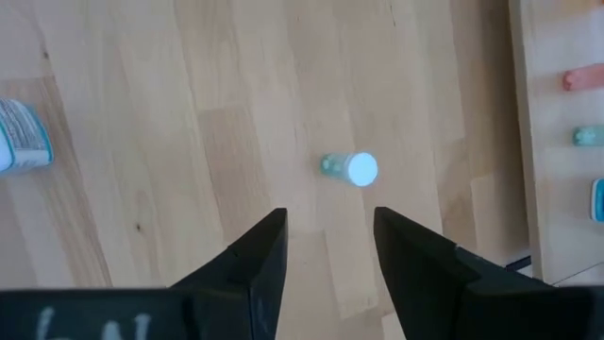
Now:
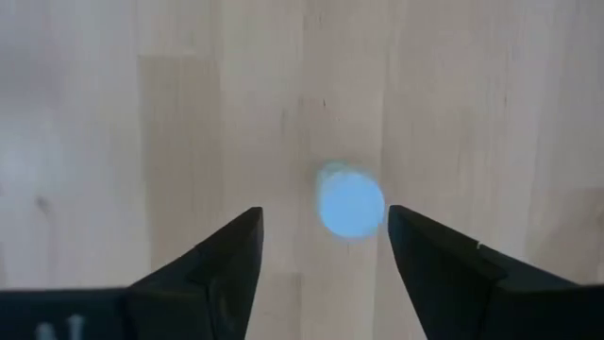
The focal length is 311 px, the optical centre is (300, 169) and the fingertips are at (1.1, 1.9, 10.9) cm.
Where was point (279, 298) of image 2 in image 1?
[313, 251]
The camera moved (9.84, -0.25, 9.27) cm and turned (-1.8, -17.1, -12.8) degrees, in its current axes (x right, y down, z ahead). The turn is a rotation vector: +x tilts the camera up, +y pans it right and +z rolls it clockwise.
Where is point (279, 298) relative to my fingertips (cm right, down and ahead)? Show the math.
Match in image 1: (313, 251)
Lens distortion: small
Corrected for the turn = (313, 251) rotated by (1.8, 17.1, 12.8) degrees = (390, 256)
Parallax in x = 390 − 279 = 111 px
Pixels from centre = 390 − 300 = 90 px
Depth = (focal length × move right − pixels from centre × move ahead) / parallax = (311 × 9.84 − 90 × 9.27) / 111 = (3060.24 − 834.3) / 111 = 2225.94 / 111 = 20.1 cm
Right of the camera = (x − centre x) × depth / focal length = (279 − 300) × 20.1 / 311 = -1.4 cm
Down from the camera = (y − centre y) × depth / focal length = (298 − 169) × 20.1 / 311 = 8.3 cm
Offset = (right, down, depth) − fingertips = (-1.4, 8.3, 20.1) − (1.1, 1.9, 10.9) = (-2.5, 6.4, 9.2) cm
Would the fingertips close on that exact spot? no
